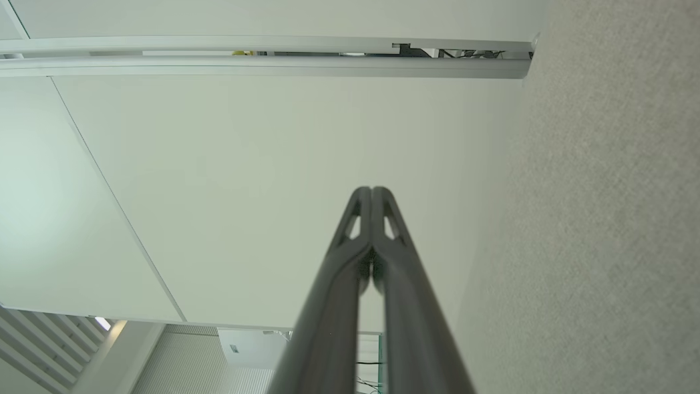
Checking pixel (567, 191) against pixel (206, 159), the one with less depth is pixel (567, 191).
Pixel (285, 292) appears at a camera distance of 1.052 m.
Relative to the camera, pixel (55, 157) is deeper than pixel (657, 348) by 0.610 m.
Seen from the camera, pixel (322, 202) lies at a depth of 0.813 m.
